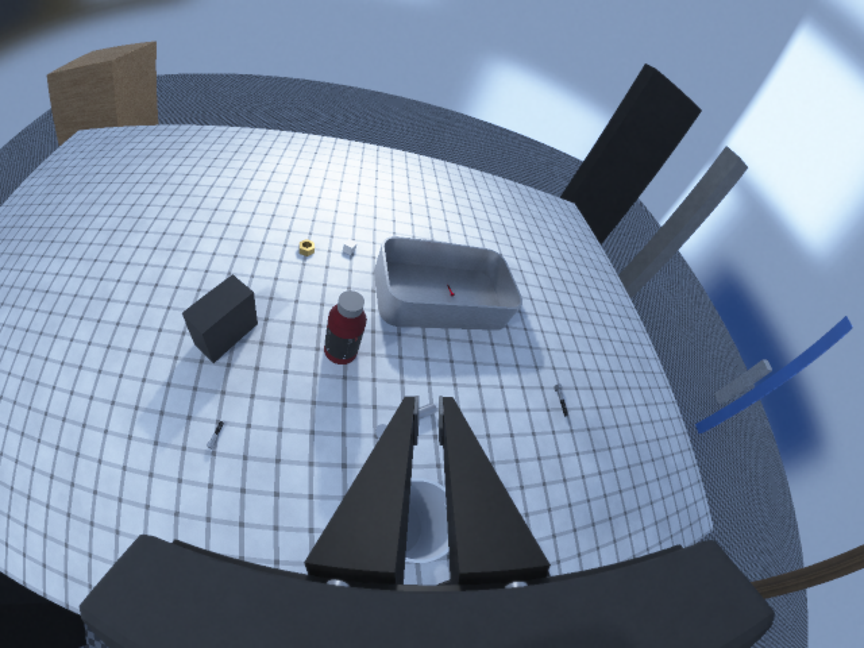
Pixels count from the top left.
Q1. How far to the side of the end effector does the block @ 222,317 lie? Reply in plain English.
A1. 0.242 metres left, roughly.

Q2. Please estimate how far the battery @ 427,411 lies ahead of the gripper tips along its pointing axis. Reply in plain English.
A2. Something like 0.253 metres.

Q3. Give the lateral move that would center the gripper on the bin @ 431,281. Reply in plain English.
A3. That's 0.002 metres right.

